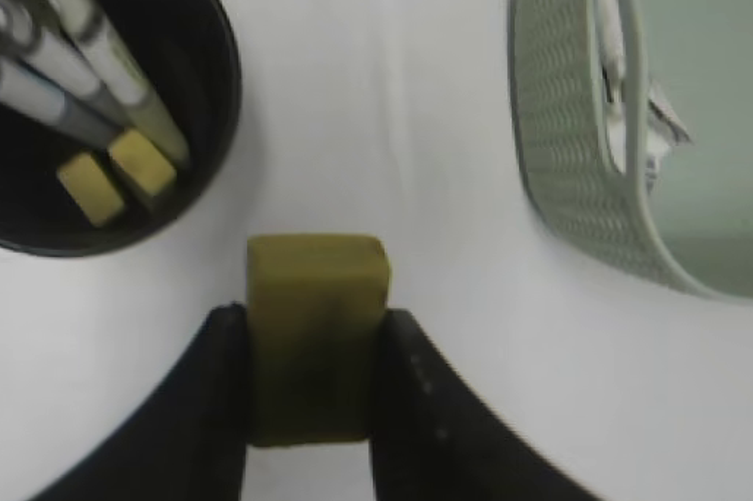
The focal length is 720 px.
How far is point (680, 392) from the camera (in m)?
0.304
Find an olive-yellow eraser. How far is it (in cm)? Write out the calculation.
Position in the image: (315, 313)
Edges: (318, 234), (318, 443)
Size in the image = 443 − 234 = 209 px
True size ≈ 3.5 cm
Depth = focal length × true size / size in the image = 720 × 3.5 / 209 = 12.1 cm
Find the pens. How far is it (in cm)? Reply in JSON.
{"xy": [62, 59], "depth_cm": 18.7}
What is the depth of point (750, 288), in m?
0.227
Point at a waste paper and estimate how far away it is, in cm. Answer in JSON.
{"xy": [663, 129], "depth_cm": 29.8}
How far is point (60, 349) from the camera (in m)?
0.260
